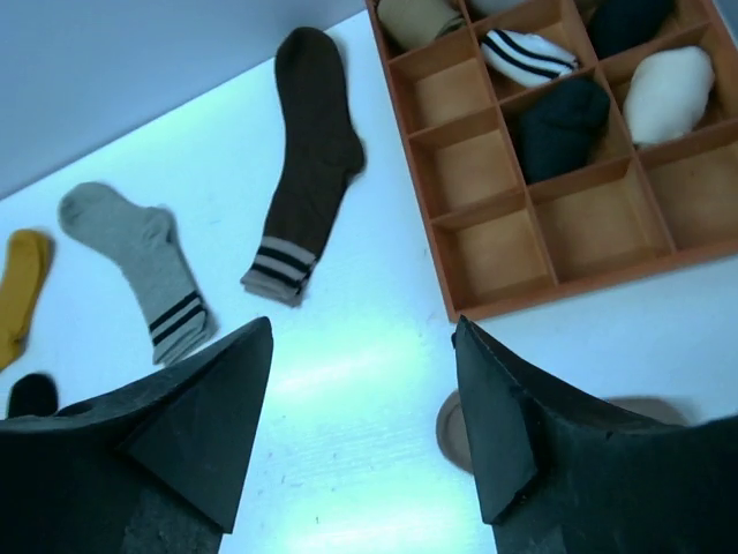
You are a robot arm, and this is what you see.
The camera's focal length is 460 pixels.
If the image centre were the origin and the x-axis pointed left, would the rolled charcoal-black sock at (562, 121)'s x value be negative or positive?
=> Negative.
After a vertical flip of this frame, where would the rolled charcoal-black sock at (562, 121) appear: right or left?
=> Right.
